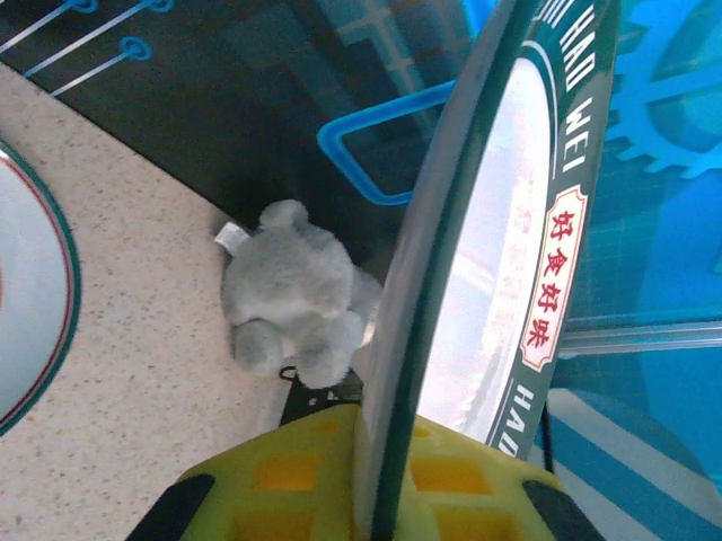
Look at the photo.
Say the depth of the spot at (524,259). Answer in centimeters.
19.7
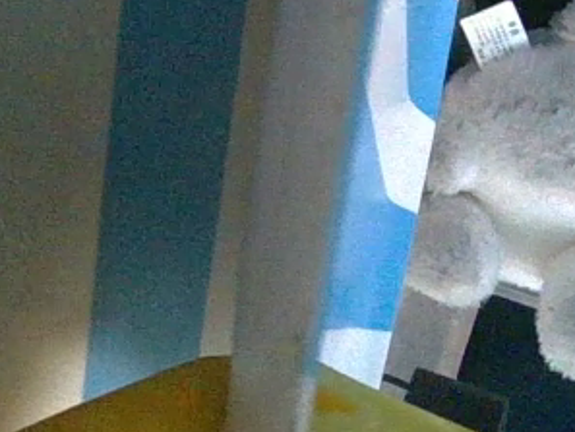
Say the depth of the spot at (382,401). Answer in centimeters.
8.1
